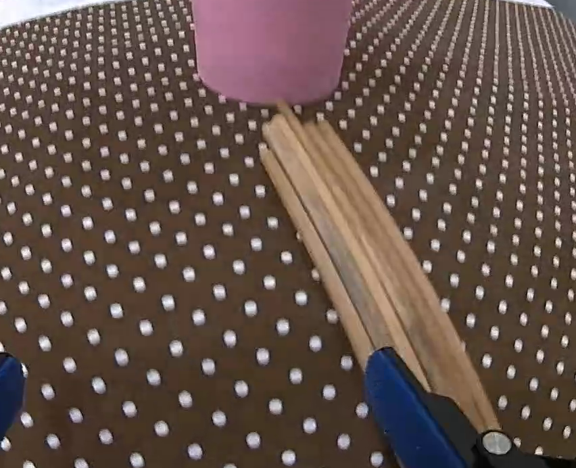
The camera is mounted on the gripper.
Let me know the depth of the point at (479, 436). [centimeters]
7.5 centimeters
Compute the depth of the point at (545, 271) in camera coordinates. [centimeters]
16.0 centimeters
Please tell me the depth of the point at (268, 412) as seen from the camera. [centimeters]
11.6 centimeters
What's the camera depth reading for the point at (547, 231) (centimeters)?
17.3 centimeters
From the camera, how far is the point at (220, 358) (centimeters)?
12.3 centimeters
What's farther from the viewpoint: the point at (199, 201) or the point at (83, 98)?
The point at (83, 98)
